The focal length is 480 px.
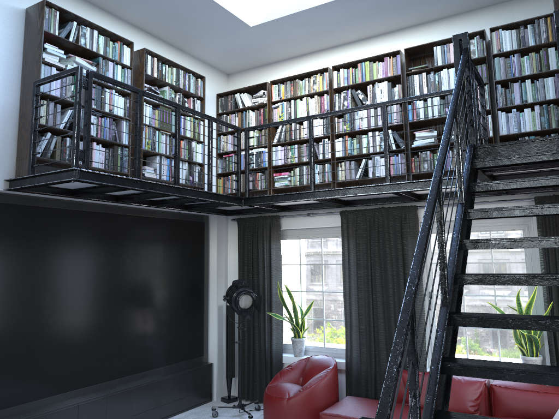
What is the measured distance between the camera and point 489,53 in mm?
5223

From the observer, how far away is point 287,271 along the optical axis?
21.1 ft

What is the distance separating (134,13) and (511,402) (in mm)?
5471

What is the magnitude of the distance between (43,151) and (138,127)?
851 millimetres

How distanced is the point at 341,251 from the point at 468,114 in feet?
10.3

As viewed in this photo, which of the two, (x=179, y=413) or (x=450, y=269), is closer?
(x=450, y=269)

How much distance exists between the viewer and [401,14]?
5.47 m

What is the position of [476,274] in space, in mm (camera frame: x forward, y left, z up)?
(2337, -954, -406)

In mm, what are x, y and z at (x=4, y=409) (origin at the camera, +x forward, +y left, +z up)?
(4129, 2346, -1873)

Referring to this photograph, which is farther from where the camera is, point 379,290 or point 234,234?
point 234,234

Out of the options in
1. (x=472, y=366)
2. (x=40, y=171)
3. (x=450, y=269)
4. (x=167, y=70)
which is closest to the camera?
(x=472, y=366)

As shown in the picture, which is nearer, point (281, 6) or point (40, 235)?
point (40, 235)

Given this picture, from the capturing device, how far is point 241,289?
18.5 ft

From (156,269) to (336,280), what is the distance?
220 cm

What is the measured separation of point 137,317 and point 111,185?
209 centimetres

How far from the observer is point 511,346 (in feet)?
16.3

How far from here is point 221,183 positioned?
262 inches

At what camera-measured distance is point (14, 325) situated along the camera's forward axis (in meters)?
4.27

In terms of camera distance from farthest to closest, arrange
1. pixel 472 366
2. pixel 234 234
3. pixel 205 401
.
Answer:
pixel 234 234 → pixel 205 401 → pixel 472 366

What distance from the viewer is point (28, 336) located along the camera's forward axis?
437 centimetres

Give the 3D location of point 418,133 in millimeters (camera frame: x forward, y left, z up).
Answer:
(5287, -1519, 614)

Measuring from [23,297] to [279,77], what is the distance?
4128 mm

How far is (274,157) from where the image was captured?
20.5 ft
